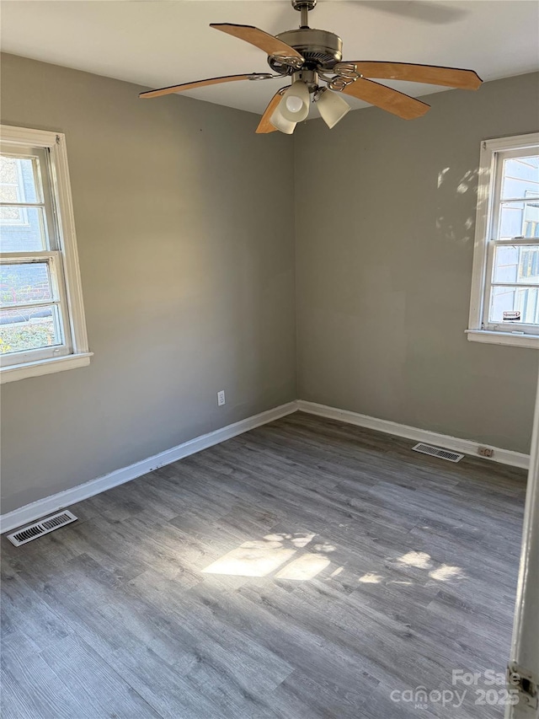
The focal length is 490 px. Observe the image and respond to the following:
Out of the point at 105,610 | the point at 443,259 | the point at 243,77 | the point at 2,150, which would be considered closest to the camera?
the point at 243,77

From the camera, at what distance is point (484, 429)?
3.56 m

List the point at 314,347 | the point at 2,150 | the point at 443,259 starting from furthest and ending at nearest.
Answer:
the point at 314,347 > the point at 443,259 > the point at 2,150

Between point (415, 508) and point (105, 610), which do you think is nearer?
point (105, 610)

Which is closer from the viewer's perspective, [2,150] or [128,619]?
[128,619]

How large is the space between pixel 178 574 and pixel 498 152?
323 cm

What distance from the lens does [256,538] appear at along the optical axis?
2.70 meters

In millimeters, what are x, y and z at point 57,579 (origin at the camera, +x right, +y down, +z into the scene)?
(-1049, 1089, 2406)

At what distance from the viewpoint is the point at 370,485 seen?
3.23 m

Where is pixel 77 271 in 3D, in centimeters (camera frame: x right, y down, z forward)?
(-116, -53, 293)

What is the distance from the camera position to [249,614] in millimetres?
2150

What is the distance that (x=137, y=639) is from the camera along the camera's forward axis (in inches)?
79.9

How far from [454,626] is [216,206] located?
3.05 metres

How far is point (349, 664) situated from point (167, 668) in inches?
27.9

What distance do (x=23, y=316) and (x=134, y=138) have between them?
52.1 inches

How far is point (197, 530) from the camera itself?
110 inches

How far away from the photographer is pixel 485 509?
293 cm

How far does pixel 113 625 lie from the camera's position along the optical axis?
2107mm

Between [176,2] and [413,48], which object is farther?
[413,48]

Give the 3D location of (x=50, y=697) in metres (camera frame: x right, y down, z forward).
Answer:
(-0.80, 1.24, 1.78)

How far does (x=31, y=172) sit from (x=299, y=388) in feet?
9.38

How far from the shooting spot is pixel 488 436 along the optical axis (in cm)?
355

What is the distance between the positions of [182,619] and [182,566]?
367 millimetres
